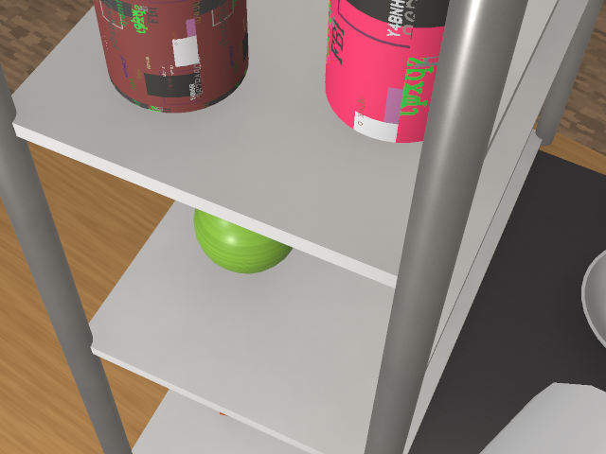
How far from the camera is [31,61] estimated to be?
2008 millimetres

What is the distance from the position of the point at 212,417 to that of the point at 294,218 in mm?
434

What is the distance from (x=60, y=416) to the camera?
0.788 m

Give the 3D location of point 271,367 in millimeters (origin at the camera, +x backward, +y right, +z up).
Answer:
(-577, -20, -88)

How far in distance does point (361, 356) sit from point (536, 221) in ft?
1.299

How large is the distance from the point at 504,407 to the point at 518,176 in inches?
10.01

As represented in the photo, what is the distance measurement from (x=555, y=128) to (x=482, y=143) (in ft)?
2.316

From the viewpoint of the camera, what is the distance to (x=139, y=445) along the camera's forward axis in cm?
76.5

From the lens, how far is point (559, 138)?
38.72 inches

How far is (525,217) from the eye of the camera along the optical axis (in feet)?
3.019

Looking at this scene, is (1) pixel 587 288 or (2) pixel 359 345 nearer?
(2) pixel 359 345

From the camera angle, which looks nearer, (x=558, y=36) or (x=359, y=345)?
(x=359, y=345)

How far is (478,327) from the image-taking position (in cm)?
84.6

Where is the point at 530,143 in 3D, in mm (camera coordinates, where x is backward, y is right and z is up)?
(-967, 238, 87)

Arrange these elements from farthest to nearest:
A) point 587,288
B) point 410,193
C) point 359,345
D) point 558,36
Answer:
point 587,288
point 558,36
point 359,345
point 410,193

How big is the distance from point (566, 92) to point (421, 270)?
2.062ft

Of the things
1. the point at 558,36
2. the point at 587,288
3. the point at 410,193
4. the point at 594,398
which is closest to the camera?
the point at 594,398

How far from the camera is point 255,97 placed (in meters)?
0.425

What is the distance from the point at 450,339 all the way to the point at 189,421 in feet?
0.790

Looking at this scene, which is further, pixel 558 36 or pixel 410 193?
pixel 558 36

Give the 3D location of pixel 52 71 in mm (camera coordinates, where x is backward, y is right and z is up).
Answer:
(-433, -117, 73)

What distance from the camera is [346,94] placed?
39.5cm

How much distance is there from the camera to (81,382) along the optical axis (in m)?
0.612
